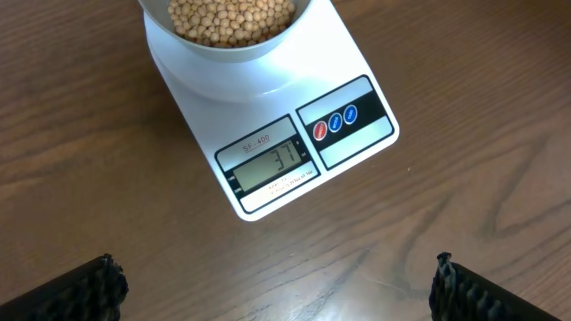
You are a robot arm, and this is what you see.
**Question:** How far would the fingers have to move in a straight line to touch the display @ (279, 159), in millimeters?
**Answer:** 166 mm

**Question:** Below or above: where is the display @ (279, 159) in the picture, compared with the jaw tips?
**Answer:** above

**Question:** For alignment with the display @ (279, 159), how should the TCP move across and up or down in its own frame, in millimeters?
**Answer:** left 1 mm; down 37 mm

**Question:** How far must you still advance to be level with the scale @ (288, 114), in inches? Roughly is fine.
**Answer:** 7 in

